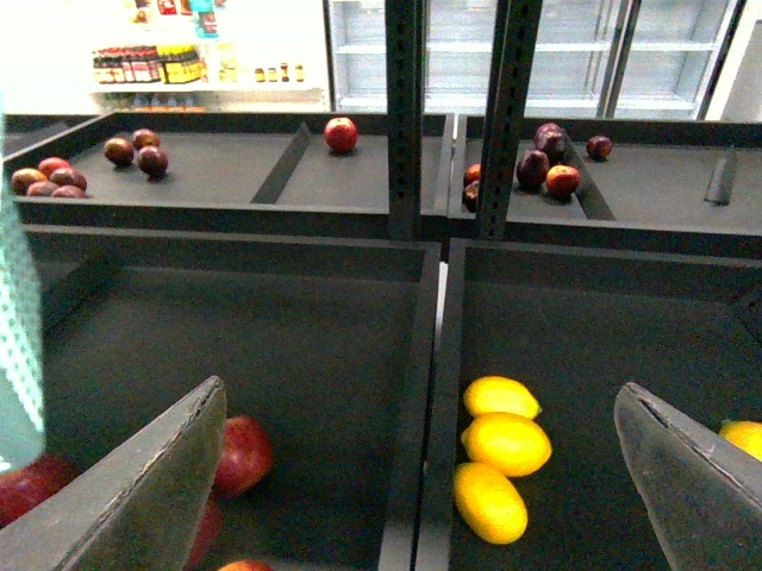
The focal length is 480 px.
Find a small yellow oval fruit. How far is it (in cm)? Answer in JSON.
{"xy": [488, 502], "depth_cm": 44.6}
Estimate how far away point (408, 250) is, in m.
0.813
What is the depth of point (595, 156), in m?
1.338
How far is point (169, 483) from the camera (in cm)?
7.7
